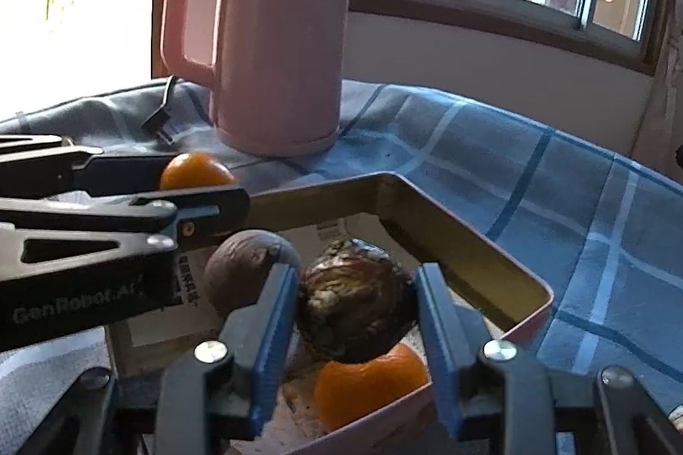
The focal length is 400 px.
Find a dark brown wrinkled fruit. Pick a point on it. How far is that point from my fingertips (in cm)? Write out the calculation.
Where the fingertips would meet: at (355, 283), depth ≈ 12.9 cm
Dark brown wrinkled fruit: at (358, 305), depth ≈ 11.0 cm
Ahead = object depth - fingertip depth = 11.0 - 12.9 = -1.9 cm
Right of the fingertips ≈ 0.1 cm
Down from the fingertips ≈ 0.1 cm
Total distance = √(ahead² + right² + down²) = √((-1.9)² + 0.1² + 0.1²) = 1.9 cm
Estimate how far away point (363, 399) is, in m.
0.129
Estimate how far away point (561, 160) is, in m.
0.360
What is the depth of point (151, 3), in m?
0.929
